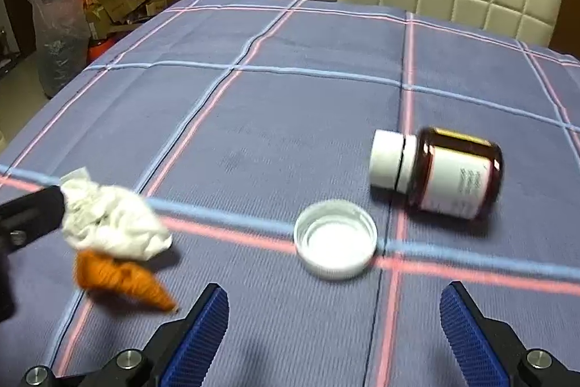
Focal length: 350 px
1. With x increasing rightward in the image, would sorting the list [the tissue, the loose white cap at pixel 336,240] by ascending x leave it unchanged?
Yes
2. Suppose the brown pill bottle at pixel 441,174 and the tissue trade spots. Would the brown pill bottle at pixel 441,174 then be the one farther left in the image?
Yes
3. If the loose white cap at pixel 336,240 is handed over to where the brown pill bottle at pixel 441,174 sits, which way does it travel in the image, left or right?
Right
